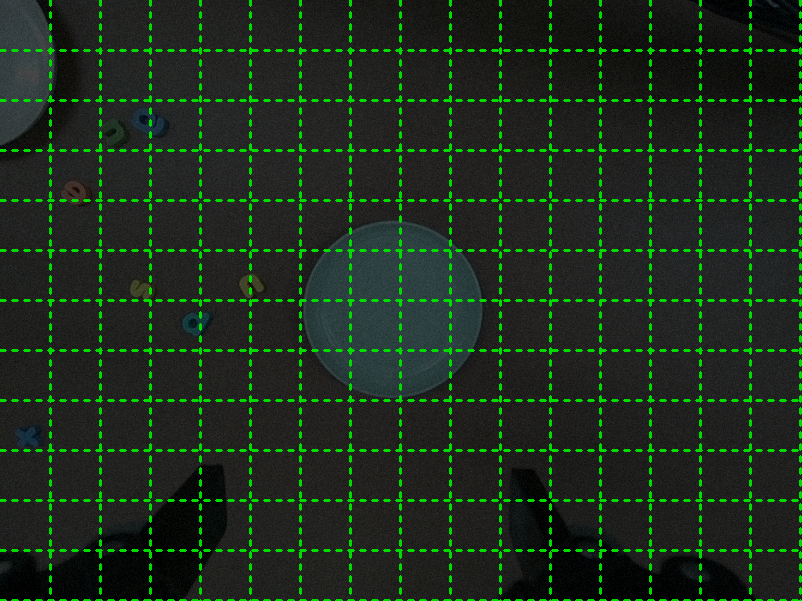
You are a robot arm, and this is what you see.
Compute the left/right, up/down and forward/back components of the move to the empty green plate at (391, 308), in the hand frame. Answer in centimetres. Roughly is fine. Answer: Estimate: 0 centimeters to the right, 1 centimeter up and 40 centimeters forward.
